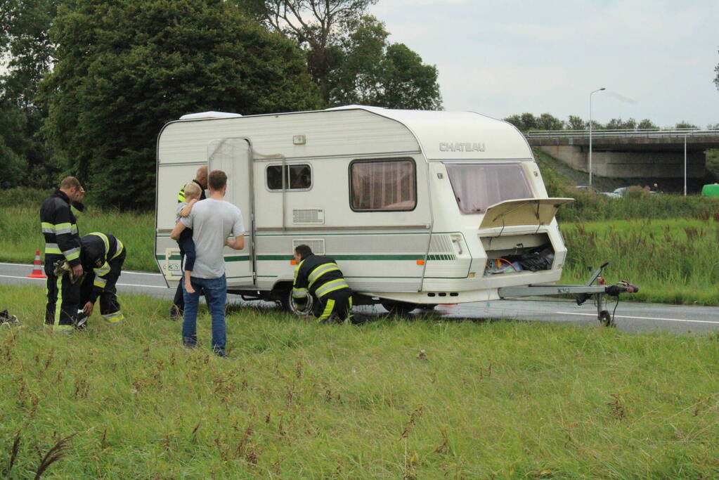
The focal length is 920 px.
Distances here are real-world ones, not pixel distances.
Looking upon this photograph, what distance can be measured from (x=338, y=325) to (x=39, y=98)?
114 feet

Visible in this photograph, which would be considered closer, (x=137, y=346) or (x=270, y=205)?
(x=137, y=346)

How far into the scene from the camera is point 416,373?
803 centimetres

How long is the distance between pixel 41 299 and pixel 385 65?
180 ft

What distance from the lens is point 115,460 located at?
6.02 metres

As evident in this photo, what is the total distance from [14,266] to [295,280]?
40.0ft

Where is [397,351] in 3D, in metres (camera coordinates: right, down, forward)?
(0.38, 1.11, 9.26)

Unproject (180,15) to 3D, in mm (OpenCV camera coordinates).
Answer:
(-7213, -9087, 37312)

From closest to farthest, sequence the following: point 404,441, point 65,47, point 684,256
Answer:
point 404,441
point 684,256
point 65,47

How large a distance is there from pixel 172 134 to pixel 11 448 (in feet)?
24.6

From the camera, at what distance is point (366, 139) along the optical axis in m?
11.7

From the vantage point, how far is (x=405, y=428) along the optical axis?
20.5 feet

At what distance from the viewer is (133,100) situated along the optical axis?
36.3m

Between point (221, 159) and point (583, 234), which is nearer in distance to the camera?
point (221, 159)

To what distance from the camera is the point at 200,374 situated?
788 centimetres

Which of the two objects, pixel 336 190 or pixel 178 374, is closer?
pixel 178 374

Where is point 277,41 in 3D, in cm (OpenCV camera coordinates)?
(-360, -875, 4075)

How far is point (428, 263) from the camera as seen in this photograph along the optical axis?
11.2m

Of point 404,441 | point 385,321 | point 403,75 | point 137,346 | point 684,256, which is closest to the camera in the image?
point 404,441

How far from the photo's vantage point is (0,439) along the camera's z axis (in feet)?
20.9

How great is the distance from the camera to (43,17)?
181 ft

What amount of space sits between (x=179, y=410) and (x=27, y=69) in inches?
2234

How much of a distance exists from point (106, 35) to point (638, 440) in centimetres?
3446
